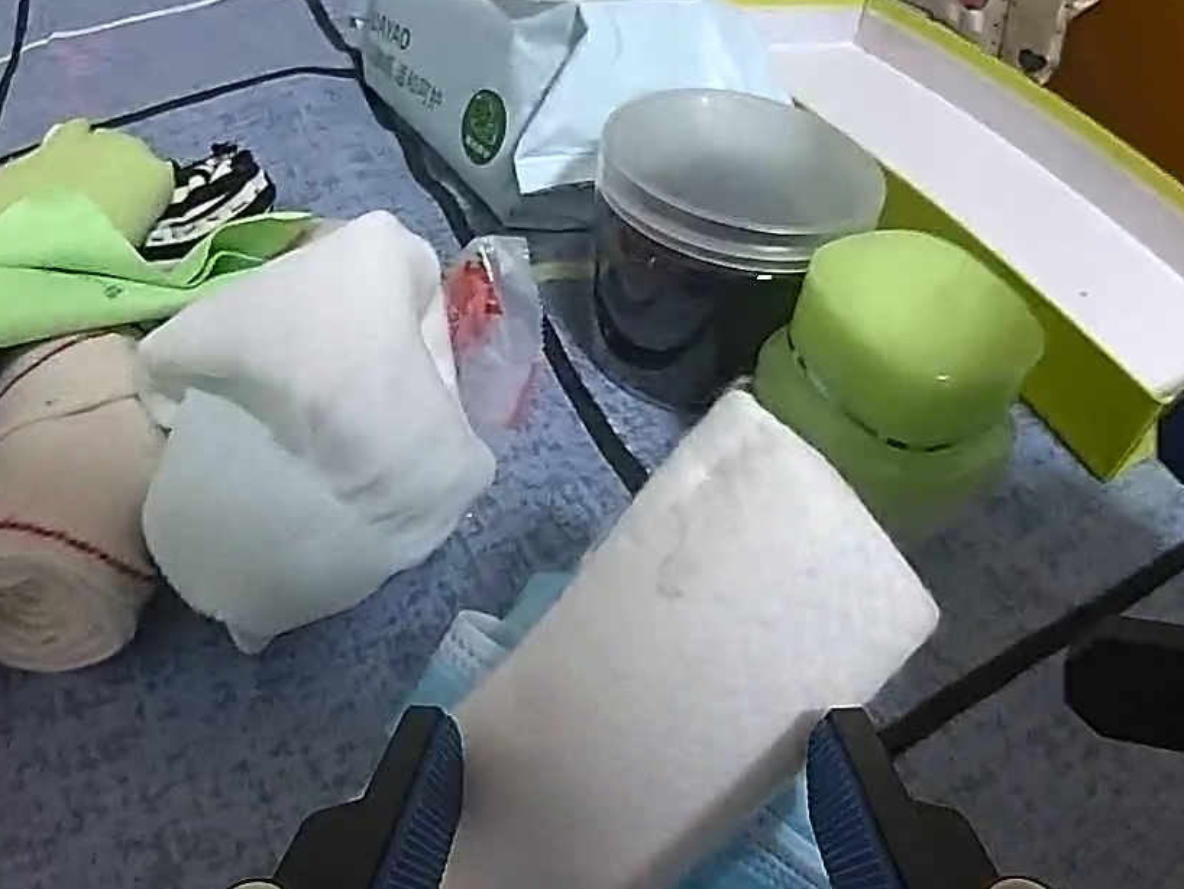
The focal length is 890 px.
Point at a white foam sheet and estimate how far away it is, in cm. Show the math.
Position in the image: (749, 601)
Opposite edges: (526, 641), (728, 834)
Span in pixels = √((728 − 526)² + (834 − 641)²) = 279 px
True span ≈ 3.9 cm
Depth = focal length × true span / span in pixels = 890 × 3.9 / 279 = 12.4 cm
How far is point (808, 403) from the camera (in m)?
0.18
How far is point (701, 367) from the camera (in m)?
0.22
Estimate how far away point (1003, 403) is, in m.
0.17
